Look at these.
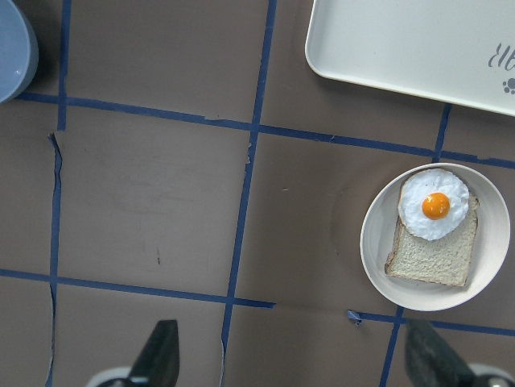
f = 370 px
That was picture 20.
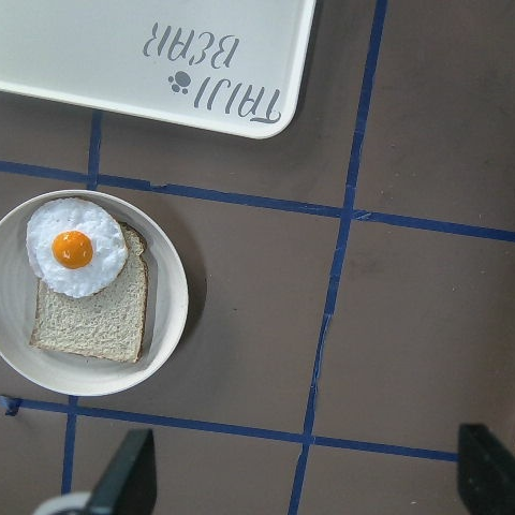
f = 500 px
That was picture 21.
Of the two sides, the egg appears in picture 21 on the left.
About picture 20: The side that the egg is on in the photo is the right.
